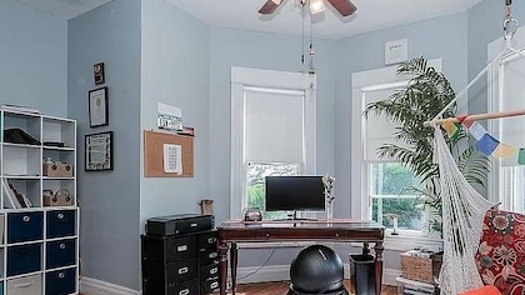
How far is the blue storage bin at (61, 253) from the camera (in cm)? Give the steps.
Edge pixels: (45, 254), (77, 254)
Physical size ≈ 29.5 cm
Size in pixels = 77 - 45 = 32 px
Focal length ≈ 370 px
Distance from the camera = focal length · physical size / size in pixels = 370 · 29.5 / 32 = 341.1 cm
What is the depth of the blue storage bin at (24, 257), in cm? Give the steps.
Edge pixels: (6, 260), (41, 260)
Physical size ≈ 30.7 cm
Size in pixels = 41 - 6 = 35 px
Distance from the camera = focal length · physical size / size in pixels = 370 · 30.7 / 35 = 324.5 cm
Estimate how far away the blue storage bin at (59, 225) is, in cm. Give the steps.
Edge pixels: (46, 224), (76, 224)
Physical size ≈ 28.8 cm
Size in pixels = 76 - 46 = 30 px
Distance from the camera = focal length · physical size / size in pixels = 370 · 28.8 / 30 = 355.2 cm
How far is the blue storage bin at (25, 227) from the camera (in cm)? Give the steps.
Edge pixels: (6, 227), (43, 227)
Physical size ≈ 32.1 cm
Size in pixels = 43 - 6 = 37 px
Distance from the camera = focal length · physical size / size in pixels = 370 · 32.1 / 37 = 321.0 cm
